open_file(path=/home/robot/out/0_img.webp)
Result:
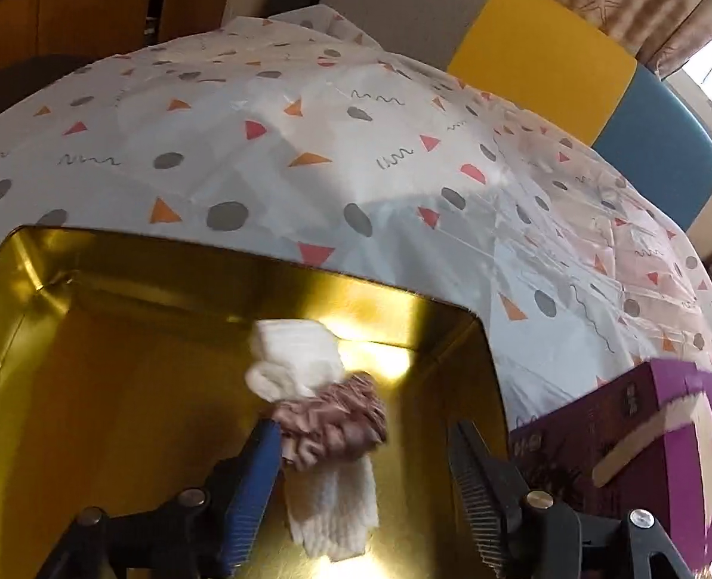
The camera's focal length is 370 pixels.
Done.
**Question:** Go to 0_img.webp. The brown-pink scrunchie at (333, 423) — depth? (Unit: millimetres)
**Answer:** 142 mm

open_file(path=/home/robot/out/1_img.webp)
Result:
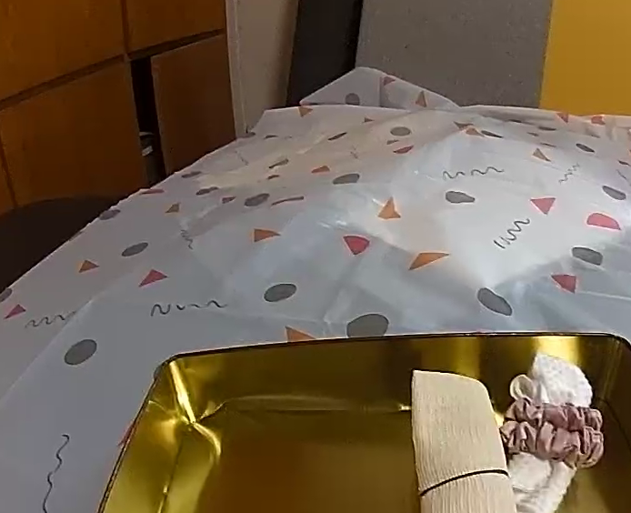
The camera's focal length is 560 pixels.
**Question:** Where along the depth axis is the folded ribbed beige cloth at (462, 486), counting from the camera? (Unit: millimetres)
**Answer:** 227 mm

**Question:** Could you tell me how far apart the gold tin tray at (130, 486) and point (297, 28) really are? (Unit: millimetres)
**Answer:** 1163 mm

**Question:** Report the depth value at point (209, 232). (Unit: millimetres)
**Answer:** 574 mm

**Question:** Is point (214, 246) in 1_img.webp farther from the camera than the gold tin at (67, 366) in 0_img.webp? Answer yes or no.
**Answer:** yes

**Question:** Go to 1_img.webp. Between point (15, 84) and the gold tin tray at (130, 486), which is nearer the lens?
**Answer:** the gold tin tray at (130, 486)

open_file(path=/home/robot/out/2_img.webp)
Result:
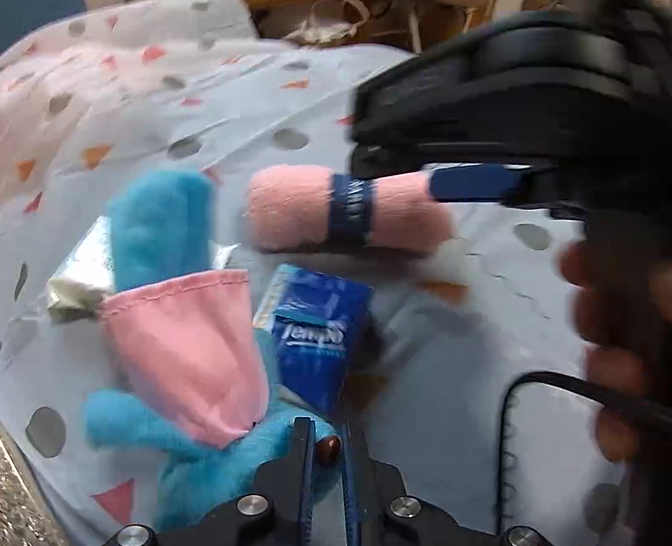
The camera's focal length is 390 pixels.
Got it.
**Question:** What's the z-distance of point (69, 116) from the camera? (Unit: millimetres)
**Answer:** 287 mm

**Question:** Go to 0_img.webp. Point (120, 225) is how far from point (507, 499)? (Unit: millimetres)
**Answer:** 272 mm

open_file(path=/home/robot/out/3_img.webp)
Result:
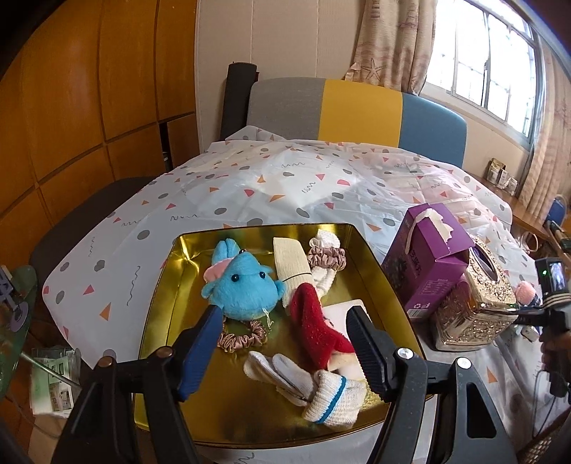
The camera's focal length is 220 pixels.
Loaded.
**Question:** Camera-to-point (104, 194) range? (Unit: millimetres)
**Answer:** 591 mm

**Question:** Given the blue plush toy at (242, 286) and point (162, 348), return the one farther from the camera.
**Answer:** the blue plush toy at (242, 286)

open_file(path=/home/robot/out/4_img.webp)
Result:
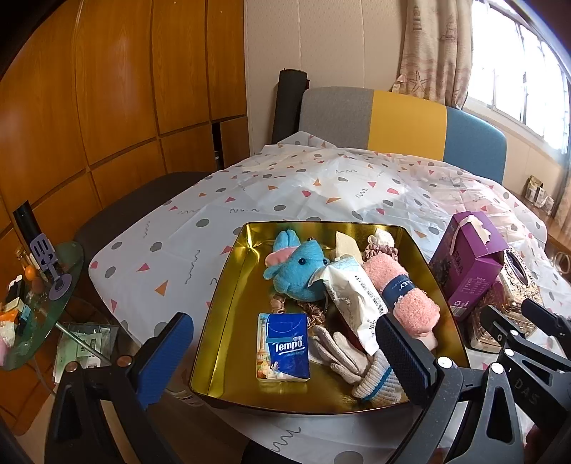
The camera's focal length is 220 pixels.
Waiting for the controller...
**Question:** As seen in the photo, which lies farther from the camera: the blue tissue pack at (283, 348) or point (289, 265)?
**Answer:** point (289, 265)

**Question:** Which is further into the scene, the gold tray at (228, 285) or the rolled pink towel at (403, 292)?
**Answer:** the gold tray

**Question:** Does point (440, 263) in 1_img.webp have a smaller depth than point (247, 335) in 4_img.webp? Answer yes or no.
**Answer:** no

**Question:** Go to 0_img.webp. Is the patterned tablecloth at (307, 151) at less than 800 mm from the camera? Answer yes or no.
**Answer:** yes

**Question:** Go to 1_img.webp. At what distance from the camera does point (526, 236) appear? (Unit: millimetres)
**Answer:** 503 mm

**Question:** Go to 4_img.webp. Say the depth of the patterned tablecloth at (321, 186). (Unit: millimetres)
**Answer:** 567 mm

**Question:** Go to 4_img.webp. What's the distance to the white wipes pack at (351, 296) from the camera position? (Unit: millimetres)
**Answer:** 206 mm

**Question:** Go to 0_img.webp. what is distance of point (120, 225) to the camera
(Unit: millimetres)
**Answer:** 221 mm

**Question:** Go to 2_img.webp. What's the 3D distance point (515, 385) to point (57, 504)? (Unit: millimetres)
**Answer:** 259 mm

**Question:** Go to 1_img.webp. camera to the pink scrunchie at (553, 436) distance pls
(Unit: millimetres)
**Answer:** 245 mm

